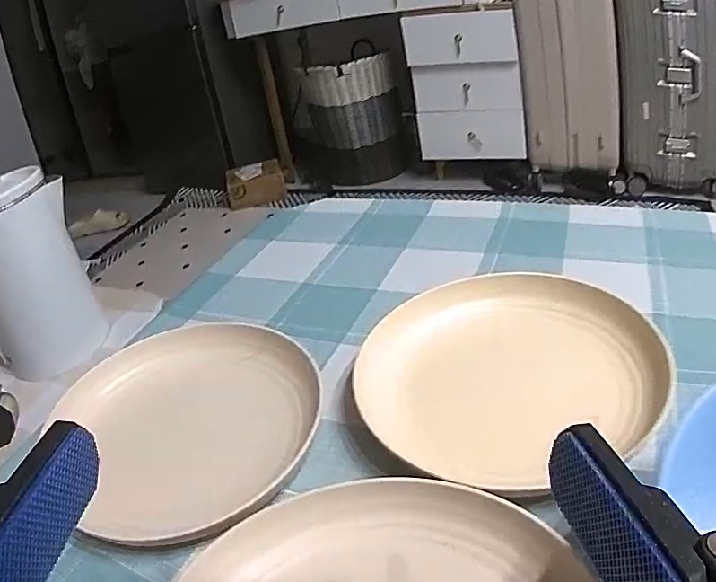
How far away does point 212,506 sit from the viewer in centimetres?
30.0

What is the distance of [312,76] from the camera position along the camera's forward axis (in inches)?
77.30

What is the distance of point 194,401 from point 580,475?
336mm

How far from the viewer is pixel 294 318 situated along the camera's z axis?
0.496 m

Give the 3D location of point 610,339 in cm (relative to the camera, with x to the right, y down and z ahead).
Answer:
(19.1, 3.7, 38.4)

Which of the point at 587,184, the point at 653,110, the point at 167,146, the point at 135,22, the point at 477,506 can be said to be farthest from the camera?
the point at 167,146

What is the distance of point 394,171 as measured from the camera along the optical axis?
217.0 centimetres

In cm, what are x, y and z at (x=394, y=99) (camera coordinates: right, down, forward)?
(14.8, -74.5, 205.0)

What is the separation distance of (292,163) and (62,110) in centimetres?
149.7

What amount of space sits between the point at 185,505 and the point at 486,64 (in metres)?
1.744

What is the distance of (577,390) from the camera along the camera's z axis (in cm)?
35.9

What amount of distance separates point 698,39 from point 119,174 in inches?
109.17

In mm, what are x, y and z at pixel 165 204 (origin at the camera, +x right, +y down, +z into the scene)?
(-835, -375, 2267)

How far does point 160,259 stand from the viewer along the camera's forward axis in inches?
70.94

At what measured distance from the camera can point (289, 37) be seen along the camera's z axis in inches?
84.46

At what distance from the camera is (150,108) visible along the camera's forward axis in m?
2.279

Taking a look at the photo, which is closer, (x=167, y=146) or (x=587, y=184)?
(x=587, y=184)

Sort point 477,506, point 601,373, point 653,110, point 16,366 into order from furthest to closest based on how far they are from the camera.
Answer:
point 653,110 > point 16,366 > point 601,373 > point 477,506

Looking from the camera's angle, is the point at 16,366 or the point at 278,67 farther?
the point at 278,67

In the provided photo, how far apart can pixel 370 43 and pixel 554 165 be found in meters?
0.866

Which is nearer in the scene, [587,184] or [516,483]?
[516,483]

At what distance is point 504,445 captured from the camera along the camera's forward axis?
329mm

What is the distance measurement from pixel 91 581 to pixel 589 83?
5.978ft
